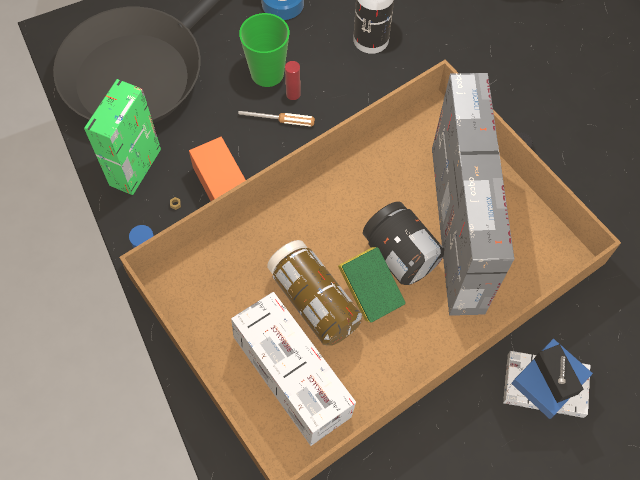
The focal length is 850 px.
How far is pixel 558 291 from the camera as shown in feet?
3.987

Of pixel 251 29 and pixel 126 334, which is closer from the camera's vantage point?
pixel 251 29

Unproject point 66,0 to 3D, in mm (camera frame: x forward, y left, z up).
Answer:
(2332, 697, 659)

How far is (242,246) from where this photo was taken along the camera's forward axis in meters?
1.295

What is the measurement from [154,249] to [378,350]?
1.176 ft

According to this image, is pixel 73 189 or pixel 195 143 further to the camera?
pixel 73 189

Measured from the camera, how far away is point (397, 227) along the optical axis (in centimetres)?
122.0

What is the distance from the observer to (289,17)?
1.479 m

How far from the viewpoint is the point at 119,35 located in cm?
146.2

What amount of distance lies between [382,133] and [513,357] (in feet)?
1.387

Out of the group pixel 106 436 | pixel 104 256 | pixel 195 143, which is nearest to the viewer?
pixel 195 143

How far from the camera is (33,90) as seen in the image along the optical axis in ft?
7.227

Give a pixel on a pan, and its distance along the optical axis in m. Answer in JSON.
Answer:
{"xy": [130, 57], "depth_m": 1.445}

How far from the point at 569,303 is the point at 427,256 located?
0.238 metres

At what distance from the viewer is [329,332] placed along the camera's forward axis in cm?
117.3

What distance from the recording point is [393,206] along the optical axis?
48.83 inches

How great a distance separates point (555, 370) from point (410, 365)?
0.662 ft

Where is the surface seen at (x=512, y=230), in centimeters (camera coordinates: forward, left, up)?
(131.1, -29.8, 1.5)
